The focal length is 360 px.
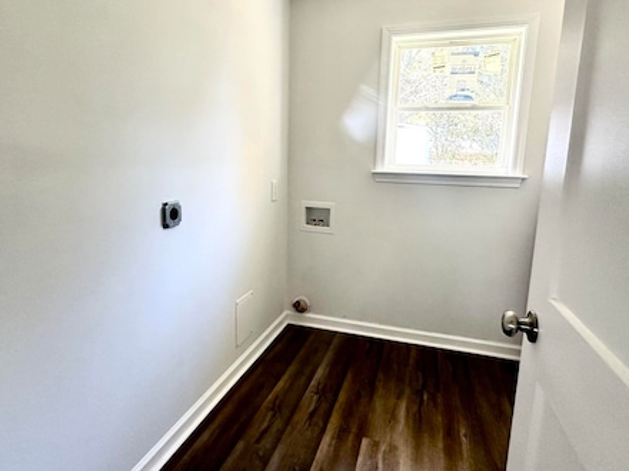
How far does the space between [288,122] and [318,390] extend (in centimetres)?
173

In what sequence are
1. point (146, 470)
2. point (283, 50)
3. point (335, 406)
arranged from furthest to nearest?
point (283, 50), point (335, 406), point (146, 470)

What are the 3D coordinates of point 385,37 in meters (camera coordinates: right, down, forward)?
(0.45, -1.26, 2.21)

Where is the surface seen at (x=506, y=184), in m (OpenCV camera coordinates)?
(1.16, -0.32, 2.18)

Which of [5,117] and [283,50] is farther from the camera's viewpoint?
[283,50]

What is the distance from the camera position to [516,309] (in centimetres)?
229

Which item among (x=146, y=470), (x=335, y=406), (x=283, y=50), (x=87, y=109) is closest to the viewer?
(x=87, y=109)

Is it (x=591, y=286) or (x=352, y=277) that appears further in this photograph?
(x=352, y=277)

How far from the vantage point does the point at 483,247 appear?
229 cm

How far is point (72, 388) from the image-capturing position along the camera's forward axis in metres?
1.08

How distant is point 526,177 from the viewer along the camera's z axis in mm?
2140

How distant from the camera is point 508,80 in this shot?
6.98 feet

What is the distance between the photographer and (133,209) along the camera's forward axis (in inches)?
48.5

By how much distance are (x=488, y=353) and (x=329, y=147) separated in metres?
1.72

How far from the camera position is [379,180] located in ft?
7.84

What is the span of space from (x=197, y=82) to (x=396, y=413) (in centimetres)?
185

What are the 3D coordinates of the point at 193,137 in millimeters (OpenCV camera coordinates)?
(-522, -427, 1510)

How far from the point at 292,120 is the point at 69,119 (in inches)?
65.9

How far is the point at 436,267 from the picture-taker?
7.88ft

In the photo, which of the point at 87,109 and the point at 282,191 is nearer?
the point at 87,109

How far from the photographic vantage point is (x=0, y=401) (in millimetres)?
887

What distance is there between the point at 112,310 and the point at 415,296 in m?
1.89

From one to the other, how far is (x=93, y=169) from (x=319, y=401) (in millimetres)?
1536
